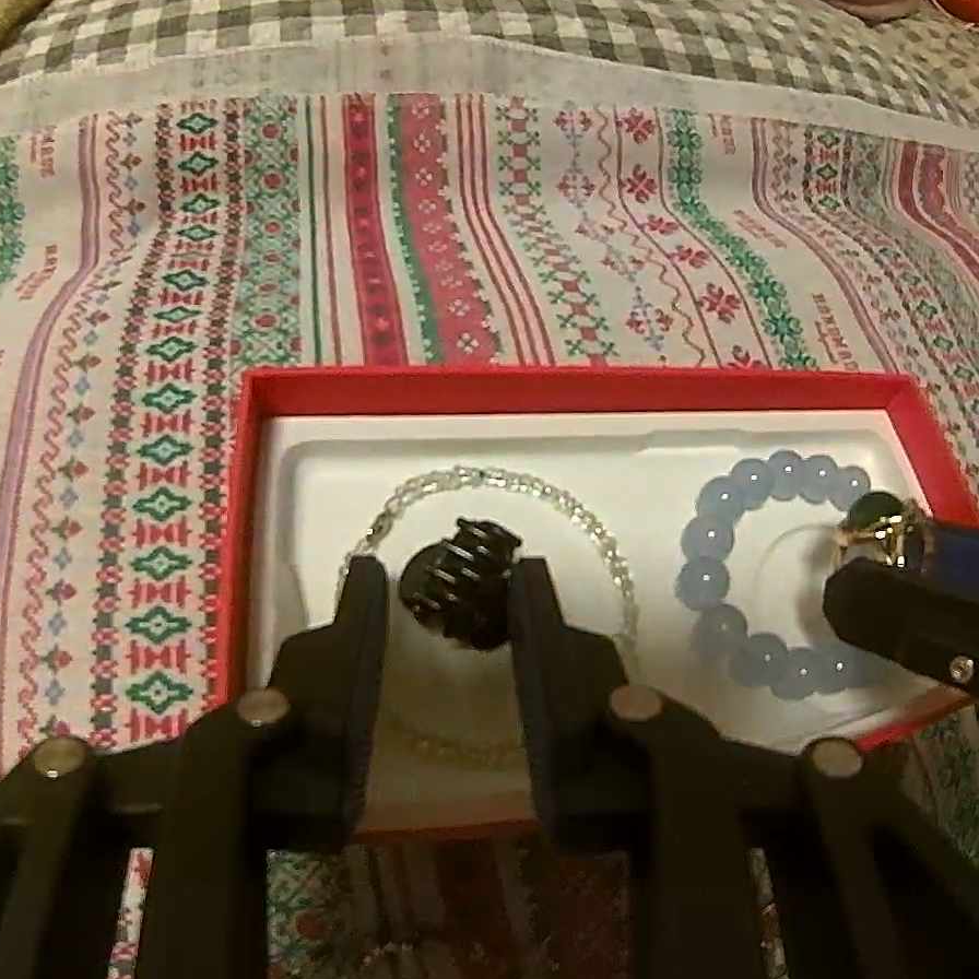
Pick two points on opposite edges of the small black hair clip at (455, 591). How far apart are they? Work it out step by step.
Physical size ≈ 2.3 cm
Edges: (450, 640), (465, 518)
Apparent size = sqrt((465 - 450)^2 + (640 - 518)^2) = 123 px
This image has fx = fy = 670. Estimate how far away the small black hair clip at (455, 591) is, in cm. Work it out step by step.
Distance = focal length * physical size / apparent size = 670 * 2.3 / 123 = 12.5 cm
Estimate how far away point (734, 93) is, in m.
0.299
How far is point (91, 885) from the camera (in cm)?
5.3
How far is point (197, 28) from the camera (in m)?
0.271
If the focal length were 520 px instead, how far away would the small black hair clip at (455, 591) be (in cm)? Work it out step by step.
Distance = focal length * physical size / apparent size = 520 * 2.3 / 123 = 9.7 cm
